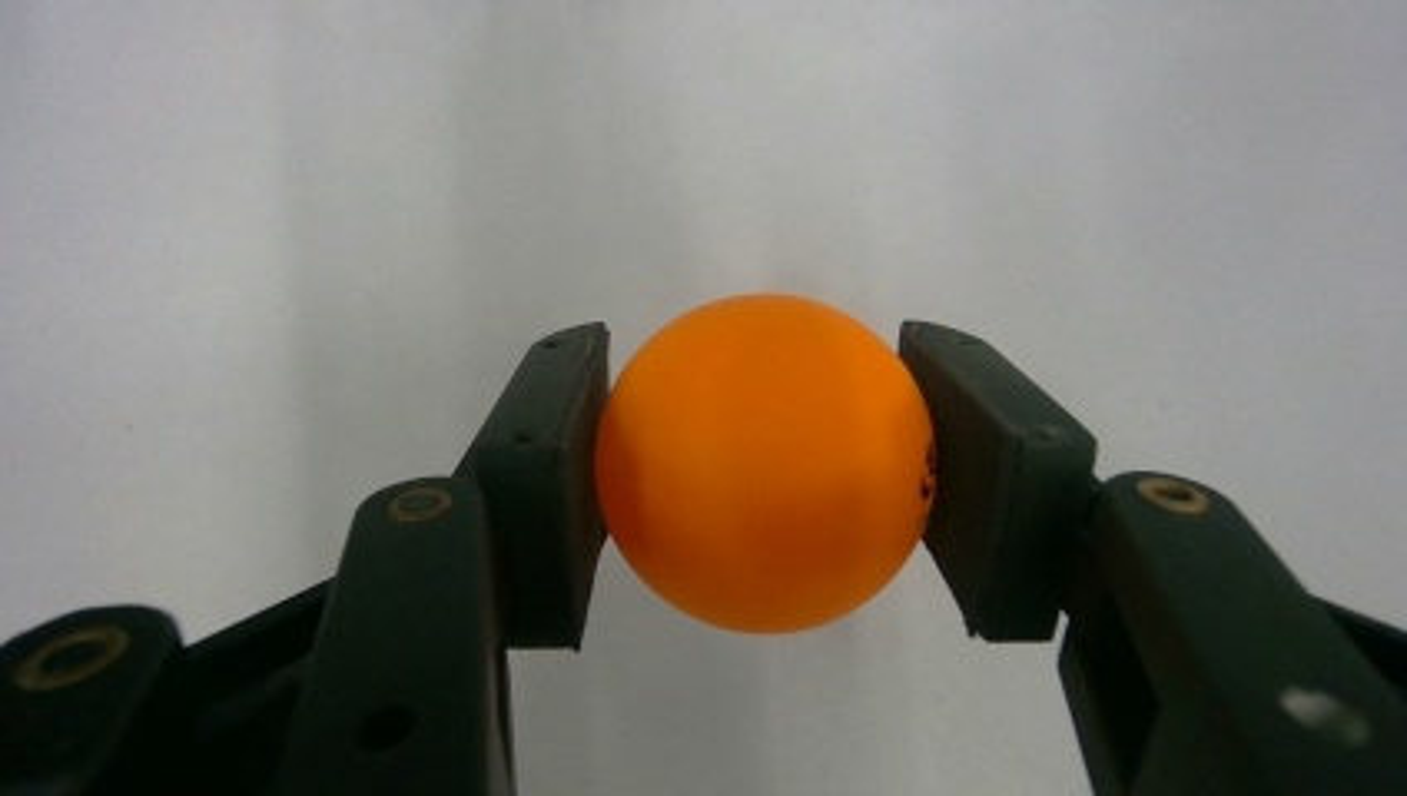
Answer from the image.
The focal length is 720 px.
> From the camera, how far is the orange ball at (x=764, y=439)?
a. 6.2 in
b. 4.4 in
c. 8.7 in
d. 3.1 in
d.
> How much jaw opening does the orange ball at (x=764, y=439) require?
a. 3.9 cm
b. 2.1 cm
a.
